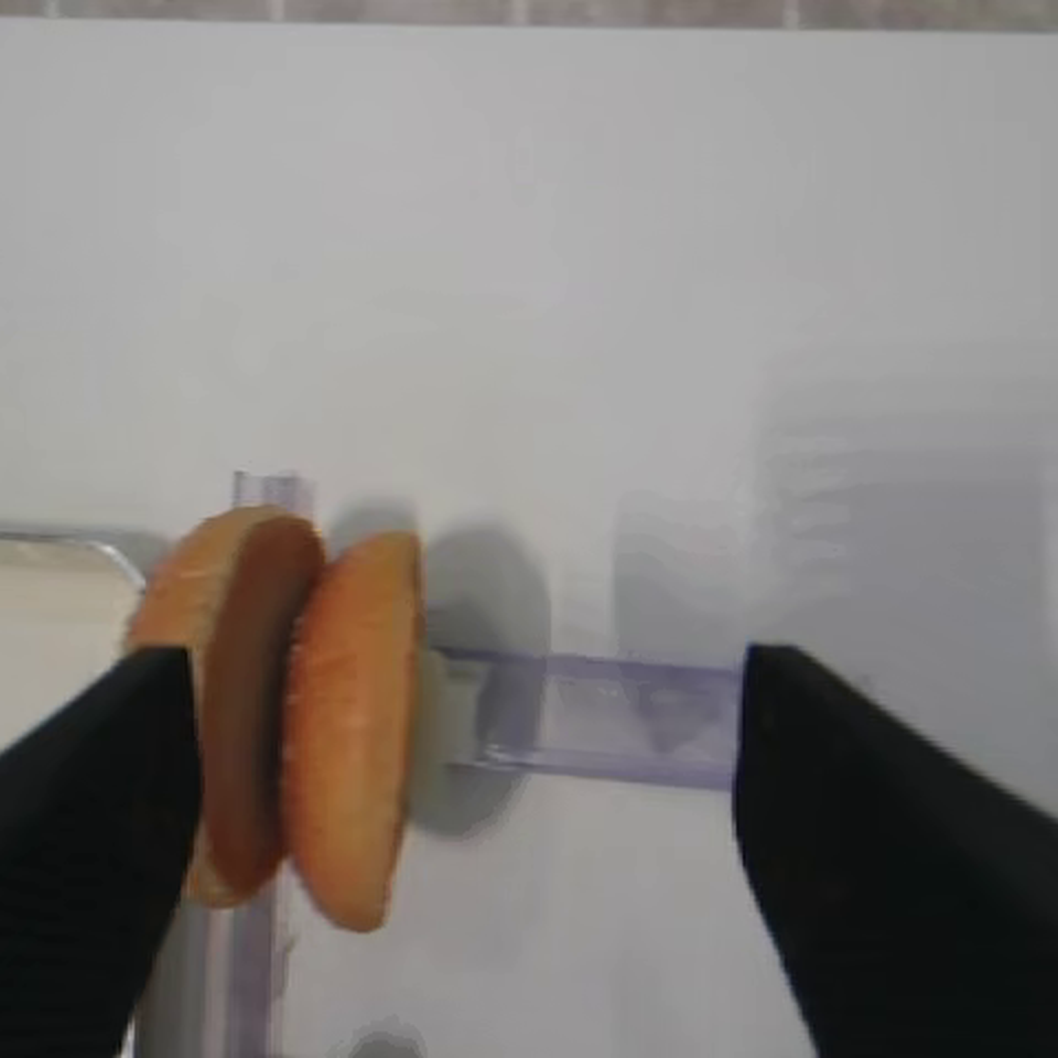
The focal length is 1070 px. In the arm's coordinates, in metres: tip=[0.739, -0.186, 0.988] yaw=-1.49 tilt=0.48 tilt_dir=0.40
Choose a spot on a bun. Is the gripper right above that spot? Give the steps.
Bun: pixel (353, 673)
Spot straight below the gripper: (567, 629)
Gap right in the image ≈ -0.040 m
Gap up in the image ≈ -0.005 m
Image right, in the arm's axes = (cos(yaw), sin(yaw)) = (cos(-1.49), sin(-1.49)) = (0.081, -0.997)
Image up, in the arm's axes = (-sin(yaw), cos(yaw)) = (0.997, 0.081)
Move = gap right · image right + gap up · image up = -0.040 · (0.081, -0.997) + (-0.005) · (0.997, 0.081) = (-0.008, 0.039) m
Target = tip + move = (0.739, -0.186) + (-0.008, 0.039) = (0.731, -0.147) m
Distance to move = √((-0.008)² + 0.039²) = 0.040 m
Lined up (within 0.02 m)? 0.040 ≥ 0.02, so no
